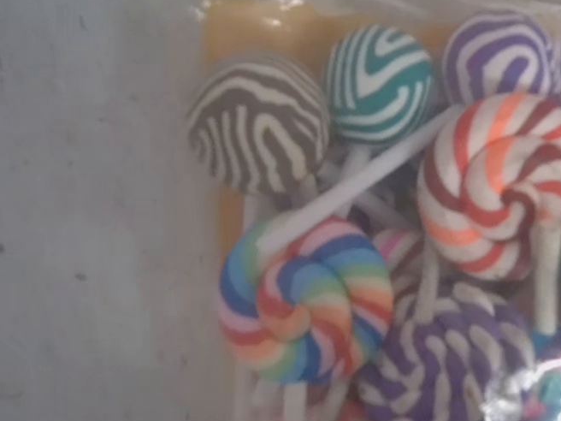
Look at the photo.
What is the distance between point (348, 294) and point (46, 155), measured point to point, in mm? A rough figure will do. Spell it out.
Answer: fifty-four millimetres
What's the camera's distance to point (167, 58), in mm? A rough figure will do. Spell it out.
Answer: one hundred millimetres
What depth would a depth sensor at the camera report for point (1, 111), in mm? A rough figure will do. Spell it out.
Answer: ninety-seven millimetres
